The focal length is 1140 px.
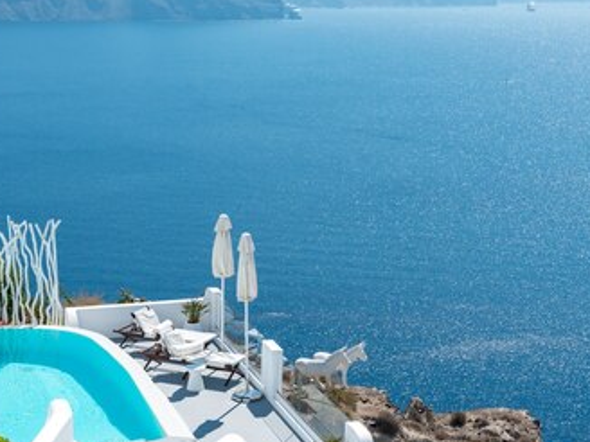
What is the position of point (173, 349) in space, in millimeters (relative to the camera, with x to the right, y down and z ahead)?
(-1907, 2021, 17727)

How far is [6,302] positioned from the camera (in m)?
19.3

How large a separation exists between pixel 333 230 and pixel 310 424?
45619mm

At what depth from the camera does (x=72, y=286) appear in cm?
5139

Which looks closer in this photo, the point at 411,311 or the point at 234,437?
the point at 234,437

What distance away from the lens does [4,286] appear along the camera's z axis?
19482 mm

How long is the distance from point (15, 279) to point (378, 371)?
79.1 ft

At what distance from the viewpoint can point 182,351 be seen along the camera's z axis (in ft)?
58.2

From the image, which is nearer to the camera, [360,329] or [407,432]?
[407,432]

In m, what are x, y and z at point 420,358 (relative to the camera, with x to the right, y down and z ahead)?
(4.74, 5.22, 43.11)

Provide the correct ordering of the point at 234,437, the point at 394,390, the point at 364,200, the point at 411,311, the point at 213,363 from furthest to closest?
the point at 364,200 → the point at 411,311 → the point at 394,390 → the point at 213,363 → the point at 234,437

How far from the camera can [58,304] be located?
19.2m

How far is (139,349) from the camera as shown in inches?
721

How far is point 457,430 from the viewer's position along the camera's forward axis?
76.7ft

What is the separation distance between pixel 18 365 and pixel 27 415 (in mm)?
2138

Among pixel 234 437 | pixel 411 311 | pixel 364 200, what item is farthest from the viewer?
pixel 364 200

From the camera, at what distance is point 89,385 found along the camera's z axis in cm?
1714

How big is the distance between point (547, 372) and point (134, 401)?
94.1 ft

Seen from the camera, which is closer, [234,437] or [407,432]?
[234,437]

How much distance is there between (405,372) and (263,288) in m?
11.0

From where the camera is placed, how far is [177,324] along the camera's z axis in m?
19.3

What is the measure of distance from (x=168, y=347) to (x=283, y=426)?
282 centimetres

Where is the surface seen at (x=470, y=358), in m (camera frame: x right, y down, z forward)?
(6.63, 5.22, 43.13)
